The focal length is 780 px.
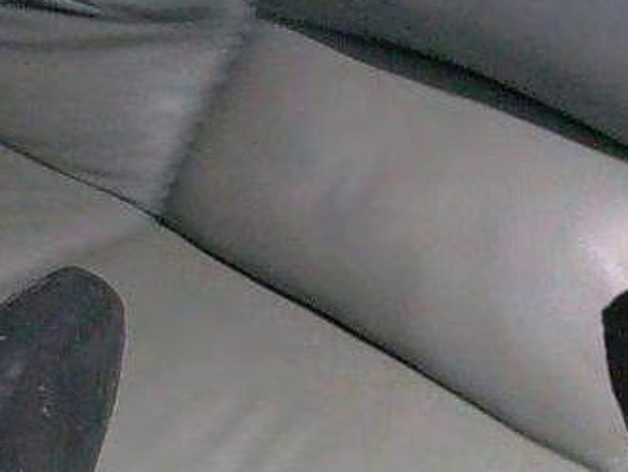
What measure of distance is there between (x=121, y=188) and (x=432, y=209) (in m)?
0.37

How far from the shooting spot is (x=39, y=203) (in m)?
0.81

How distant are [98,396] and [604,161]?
637mm

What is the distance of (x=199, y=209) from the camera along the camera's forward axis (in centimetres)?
81.1

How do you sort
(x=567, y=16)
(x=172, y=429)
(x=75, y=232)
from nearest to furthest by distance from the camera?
(x=172, y=429), (x=567, y=16), (x=75, y=232)

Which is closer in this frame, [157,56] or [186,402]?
[186,402]

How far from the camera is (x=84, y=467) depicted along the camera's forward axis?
89 millimetres

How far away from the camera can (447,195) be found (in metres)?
0.68

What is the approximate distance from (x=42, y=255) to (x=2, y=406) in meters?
0.71

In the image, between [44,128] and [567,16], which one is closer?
[567,16]

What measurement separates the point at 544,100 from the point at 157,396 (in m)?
0.41

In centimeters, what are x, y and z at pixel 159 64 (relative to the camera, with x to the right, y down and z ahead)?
(-16.9, -18.7, 84.6)

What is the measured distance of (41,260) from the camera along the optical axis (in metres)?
0.73

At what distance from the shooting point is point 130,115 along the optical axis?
85.2 cm

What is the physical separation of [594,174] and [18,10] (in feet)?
2.08

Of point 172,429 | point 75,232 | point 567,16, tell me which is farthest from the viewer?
point 75,232

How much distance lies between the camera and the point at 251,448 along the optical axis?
55.2 centimetres

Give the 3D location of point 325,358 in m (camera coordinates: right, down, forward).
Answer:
(0.010, 0.106, 0.667)

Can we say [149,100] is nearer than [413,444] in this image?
No

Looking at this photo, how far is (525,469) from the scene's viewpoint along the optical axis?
2.020 feet

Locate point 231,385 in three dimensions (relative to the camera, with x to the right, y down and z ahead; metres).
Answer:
(-0.065, 0.117, 0.605)

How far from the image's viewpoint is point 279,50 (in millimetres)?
794
